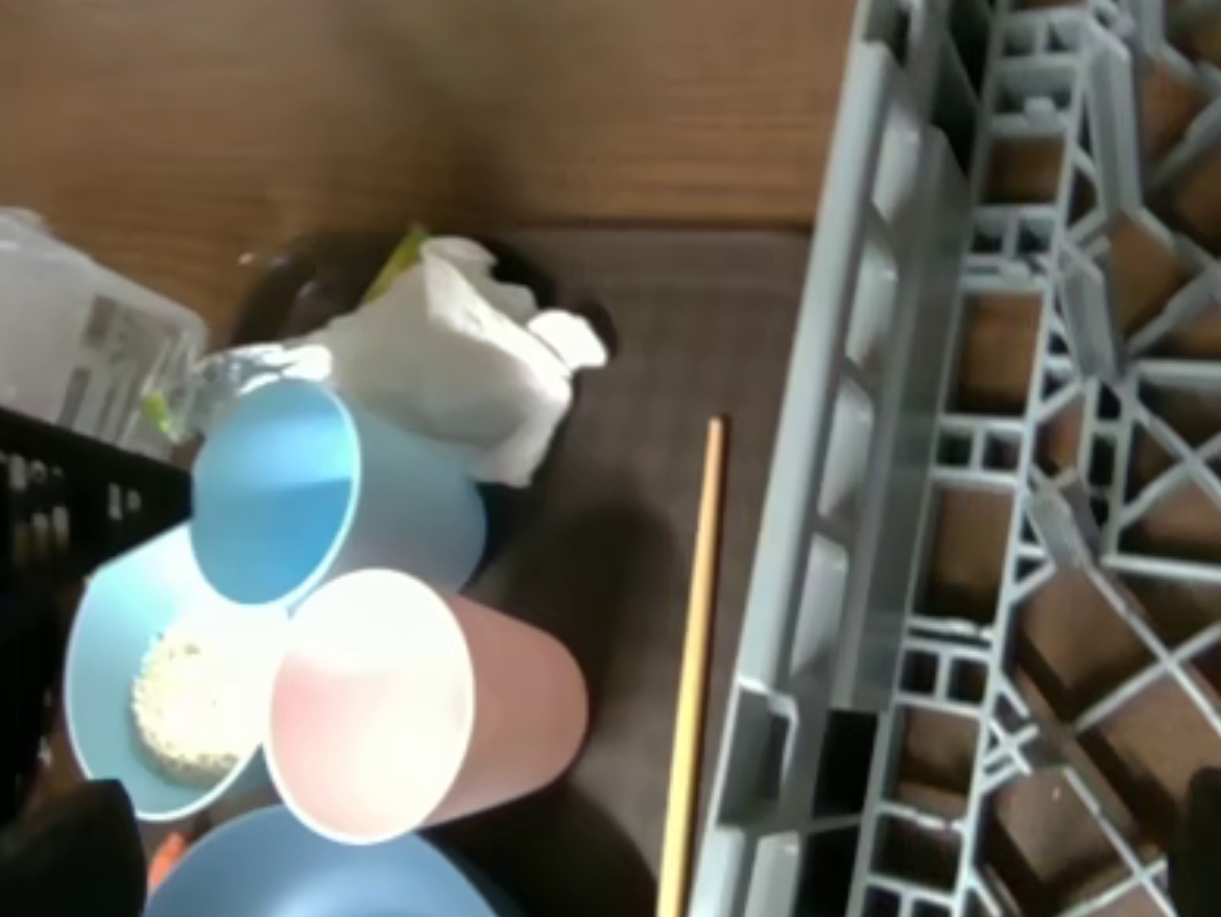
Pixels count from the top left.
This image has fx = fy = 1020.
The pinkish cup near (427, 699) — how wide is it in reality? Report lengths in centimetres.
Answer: Approximately 6.7 cm
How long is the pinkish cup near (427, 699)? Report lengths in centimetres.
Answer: Approximately 9.5 cm
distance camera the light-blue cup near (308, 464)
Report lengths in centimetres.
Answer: Approximately 35.4 cm
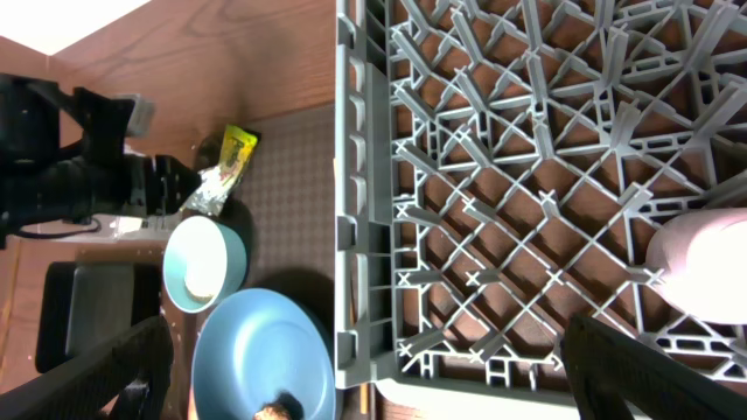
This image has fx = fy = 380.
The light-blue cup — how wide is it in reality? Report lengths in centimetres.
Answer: Approximately 12.3 cm
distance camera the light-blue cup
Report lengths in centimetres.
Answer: Approximately 51.0 cm
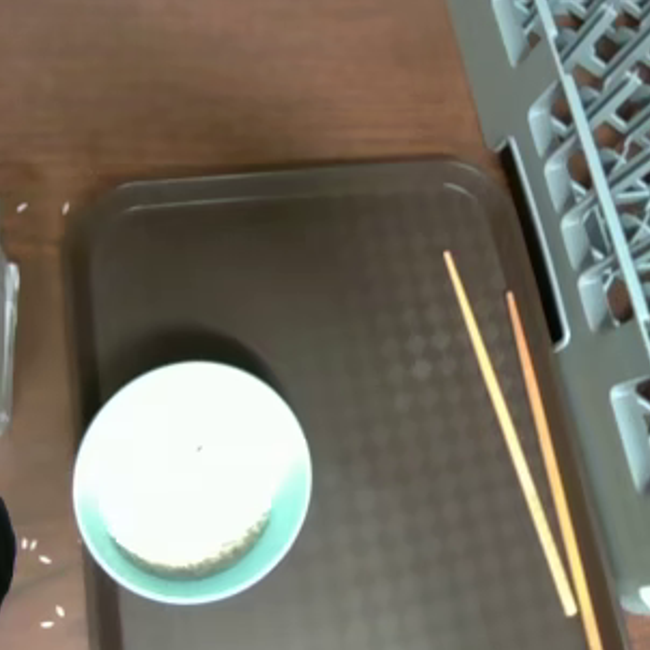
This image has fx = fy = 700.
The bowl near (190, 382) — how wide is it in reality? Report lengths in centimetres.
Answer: Approximately 12.0 cm
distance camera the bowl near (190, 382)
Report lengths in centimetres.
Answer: Approximately 37.9 cm
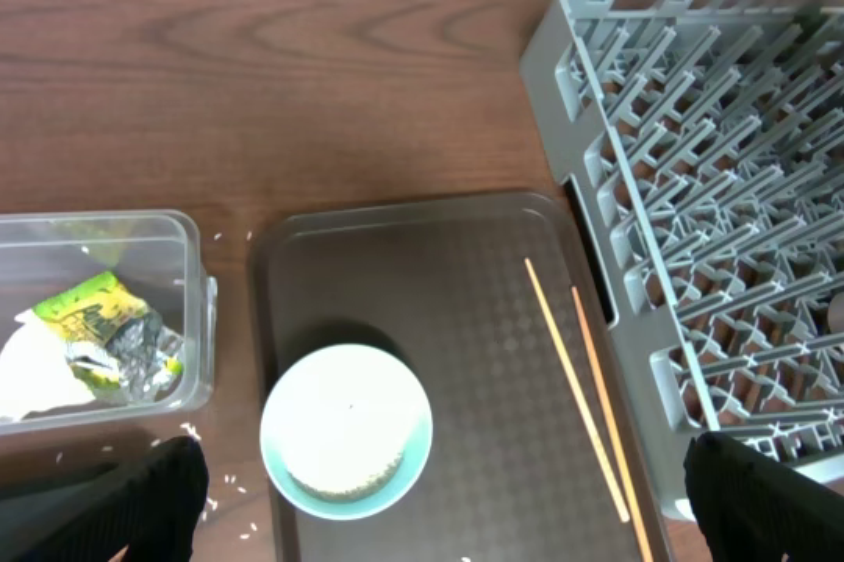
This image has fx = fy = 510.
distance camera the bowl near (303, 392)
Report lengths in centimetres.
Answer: Approximately 37.8 cm
